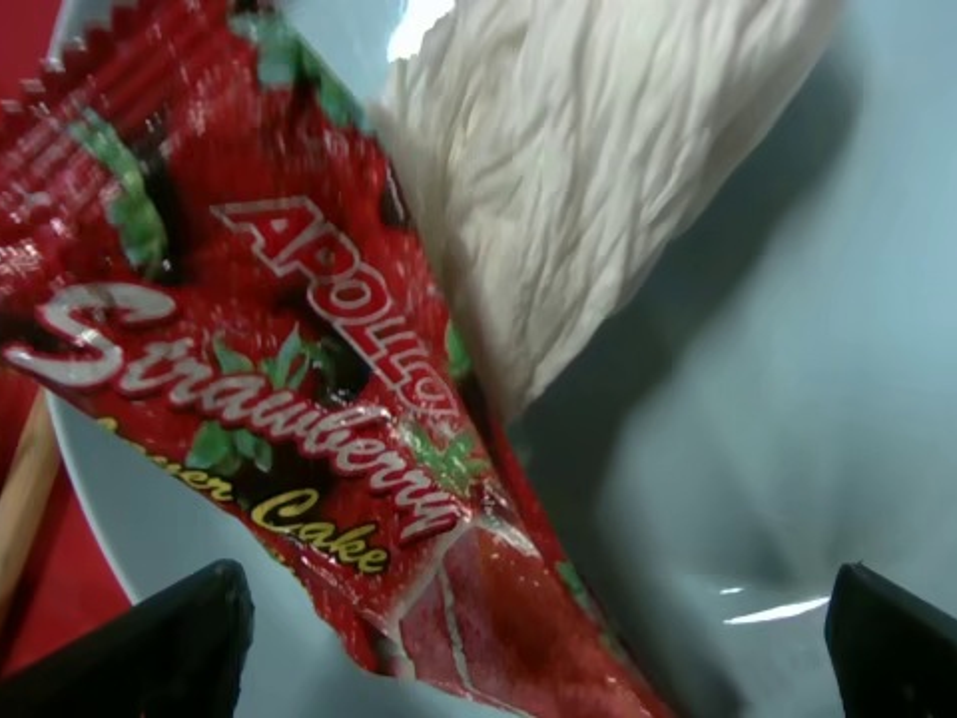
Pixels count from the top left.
Input: Euclidean distance, fingertips → the white plate located at <874, 389>?
Output: approx. 6.0 cm
